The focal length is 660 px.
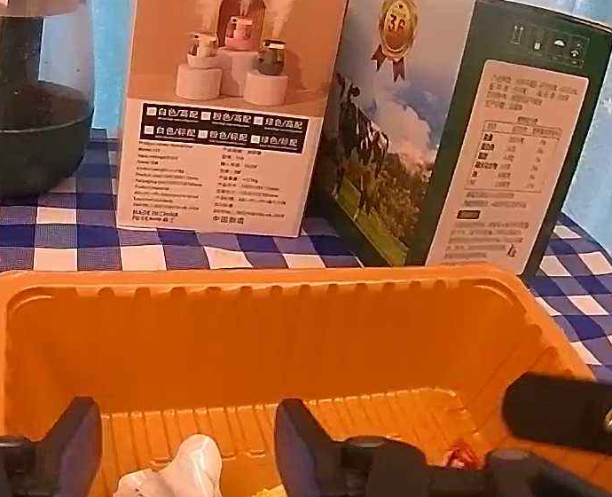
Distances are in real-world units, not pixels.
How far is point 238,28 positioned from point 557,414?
314 mm

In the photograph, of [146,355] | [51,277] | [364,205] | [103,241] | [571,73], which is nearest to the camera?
[51,277]

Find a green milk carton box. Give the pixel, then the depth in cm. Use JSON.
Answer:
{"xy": [458, 107], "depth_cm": 37.5}

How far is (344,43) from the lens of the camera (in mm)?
477

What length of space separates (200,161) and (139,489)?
0.25m

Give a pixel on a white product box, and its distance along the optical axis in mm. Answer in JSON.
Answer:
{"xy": [236, 90], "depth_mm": 417}

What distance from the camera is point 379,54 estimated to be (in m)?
0.43

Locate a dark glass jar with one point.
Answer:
(10, 81)

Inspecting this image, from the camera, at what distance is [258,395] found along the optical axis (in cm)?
32.0

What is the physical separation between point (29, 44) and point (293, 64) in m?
0.18

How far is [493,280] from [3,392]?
0.822ft

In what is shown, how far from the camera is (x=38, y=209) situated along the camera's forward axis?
17.23 inches

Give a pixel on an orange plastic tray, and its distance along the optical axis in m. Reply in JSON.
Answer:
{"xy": [262, 325], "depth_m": 0.304}

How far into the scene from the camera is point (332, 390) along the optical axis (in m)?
0.34

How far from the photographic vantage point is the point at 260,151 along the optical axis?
44.4cm

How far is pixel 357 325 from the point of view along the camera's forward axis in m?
0.33

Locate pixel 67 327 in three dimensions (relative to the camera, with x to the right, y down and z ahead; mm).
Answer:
(-101, 34, 269)

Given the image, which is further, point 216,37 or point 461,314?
point 216,37

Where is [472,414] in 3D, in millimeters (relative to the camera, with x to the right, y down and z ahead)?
(93, 90, 349)

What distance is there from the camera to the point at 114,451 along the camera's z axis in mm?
278

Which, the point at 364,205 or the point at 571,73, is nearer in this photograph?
the point at 571,73
